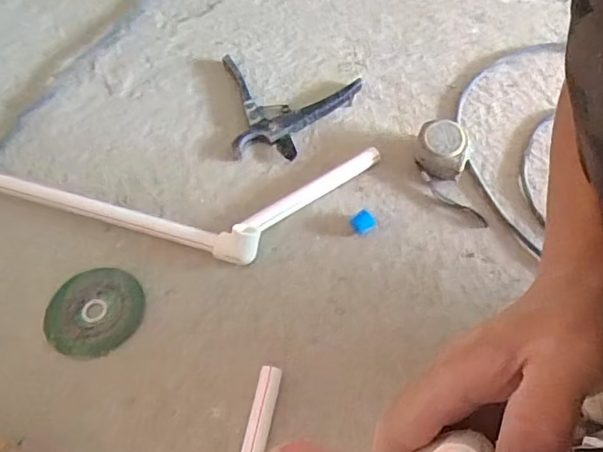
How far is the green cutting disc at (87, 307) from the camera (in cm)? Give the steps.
Opposite edges: (45, 312), (144, 312)
True span across the view ≈ 10.1 cm
Span in the image = 144 − 45 = 99 px
Focal length ≈ 510 px
Depth = focal length × true span / span in the image = 510 × 10.1 / 99 = 52.0 cm
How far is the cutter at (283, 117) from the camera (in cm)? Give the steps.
Opposite edges: (234, 82), (363, 83)
True span across the view ≈ 16.3 cm
Span in the image = √((363 − 234)² + (83 − 82)²) = 129 px
Depth = focal length × true span / span in the image = 510 × 16.3 / 129 = 64.4 cm
